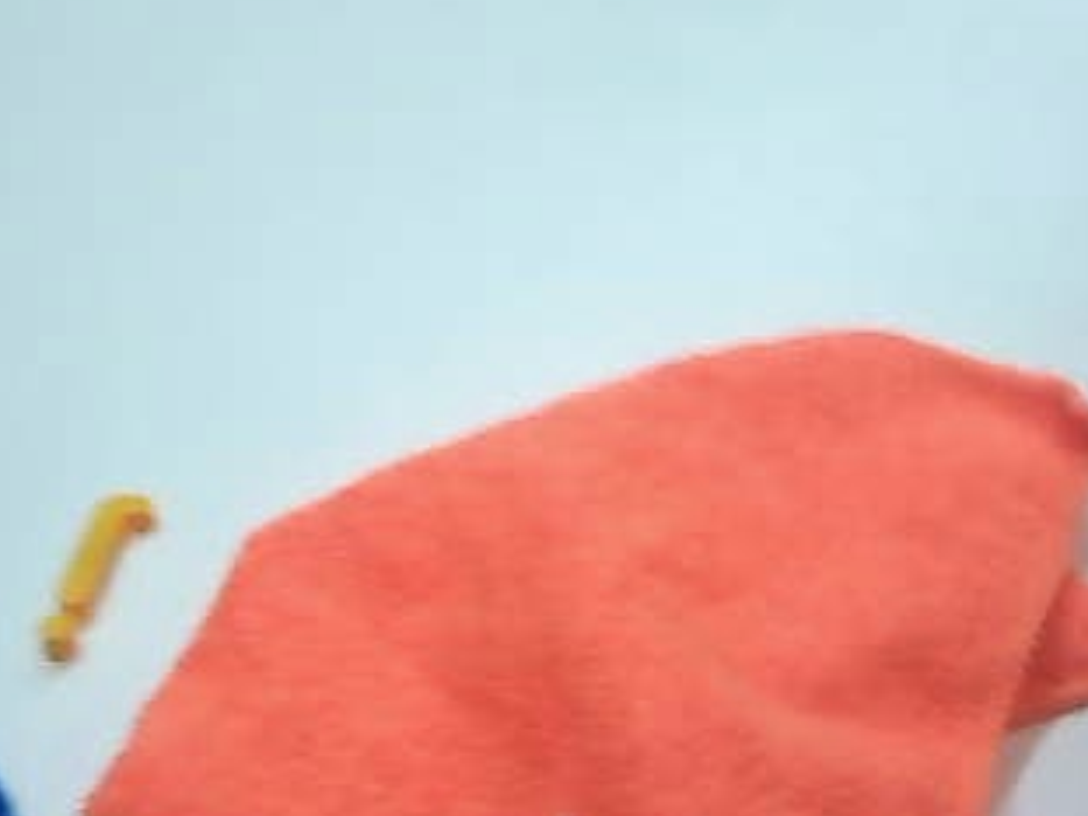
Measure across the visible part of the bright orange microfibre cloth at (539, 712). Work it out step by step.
True size ≈ 16.5 cm
Opposite edges: (145, 712), (1058, 712)
Size in pixels = 1058 − 145 = 913 px
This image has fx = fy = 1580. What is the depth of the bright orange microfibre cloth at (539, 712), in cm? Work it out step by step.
Distance from the camera = focal length × true size / size in pixels = 1580 × 16.5 / 913 = 28.6 cm
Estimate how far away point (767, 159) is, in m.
0.428
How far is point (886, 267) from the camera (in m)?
0.389
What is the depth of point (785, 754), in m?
0.270
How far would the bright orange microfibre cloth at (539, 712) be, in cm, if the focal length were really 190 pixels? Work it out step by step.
Distance from the camera = focal length × true size / size in pixels = 190 × 16.5 / 913 = 3.4 cm
